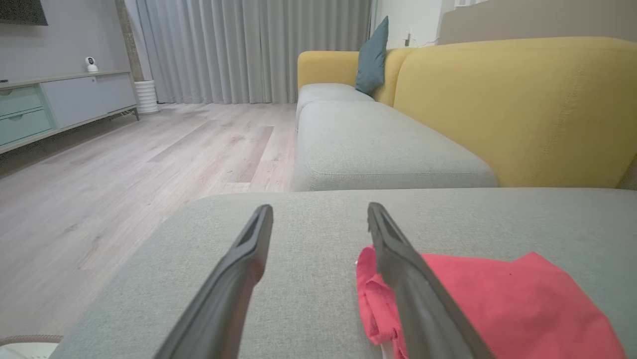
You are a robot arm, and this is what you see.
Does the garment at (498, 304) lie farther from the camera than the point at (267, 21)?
No
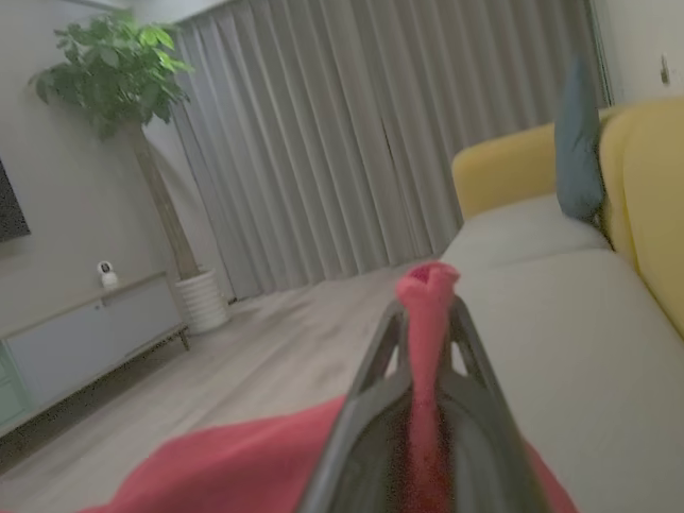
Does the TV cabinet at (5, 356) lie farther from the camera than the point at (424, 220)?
No
